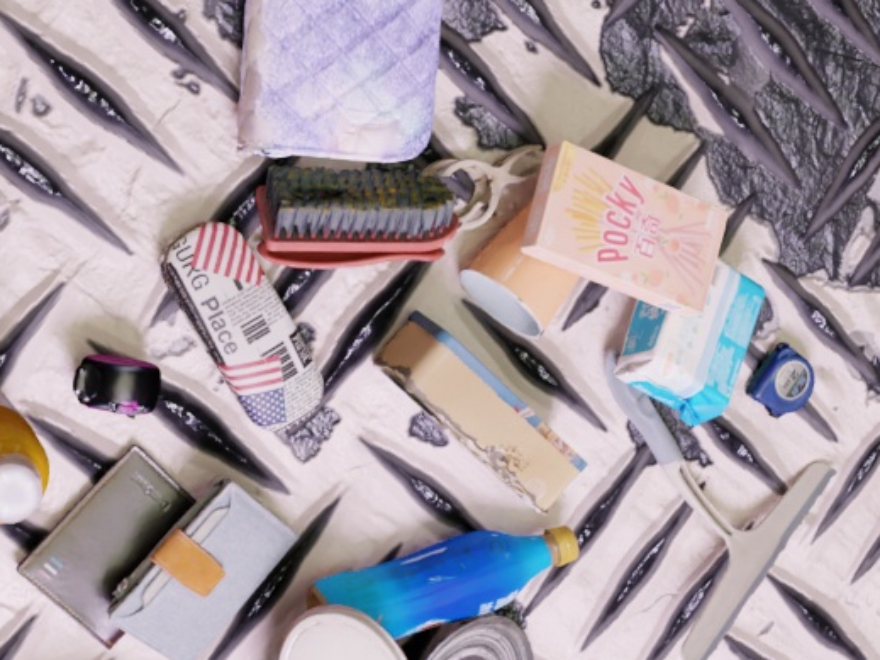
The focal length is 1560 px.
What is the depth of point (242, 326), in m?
1.088
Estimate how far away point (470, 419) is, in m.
1.149
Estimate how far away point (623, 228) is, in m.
1.152
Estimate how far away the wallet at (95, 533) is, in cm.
111.8
